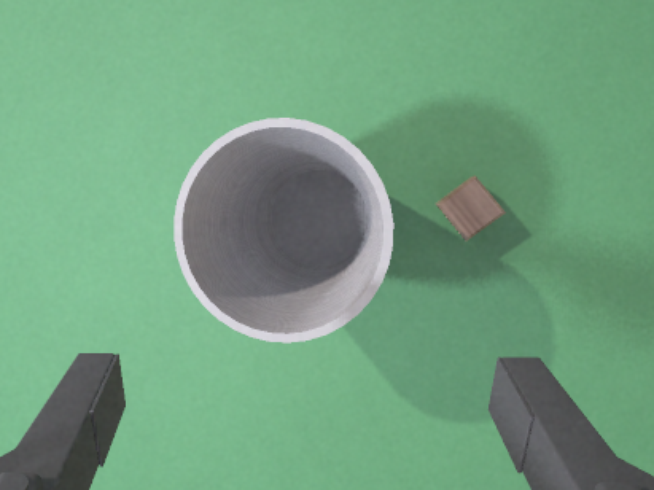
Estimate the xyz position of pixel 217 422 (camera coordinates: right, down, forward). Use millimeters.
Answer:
(-57, 91, 289)

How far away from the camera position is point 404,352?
0.272 m

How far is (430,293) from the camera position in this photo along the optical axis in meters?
0.268

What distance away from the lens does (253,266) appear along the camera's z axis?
0.765 ft

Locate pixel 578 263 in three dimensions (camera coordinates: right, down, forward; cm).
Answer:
(10.9, 0.8, 25.7)

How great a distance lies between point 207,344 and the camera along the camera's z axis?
28.6 centimetres

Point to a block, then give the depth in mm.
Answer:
(470,207), 242 mm

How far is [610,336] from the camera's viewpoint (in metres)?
0.259

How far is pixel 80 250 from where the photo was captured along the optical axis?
0.955 ft

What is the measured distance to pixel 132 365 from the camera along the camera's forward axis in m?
0.293

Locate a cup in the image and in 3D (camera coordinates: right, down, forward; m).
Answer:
(284, 229), at (-0.021, -0.007, 0.270)

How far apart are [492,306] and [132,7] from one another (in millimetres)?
230

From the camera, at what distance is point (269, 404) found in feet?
0.932
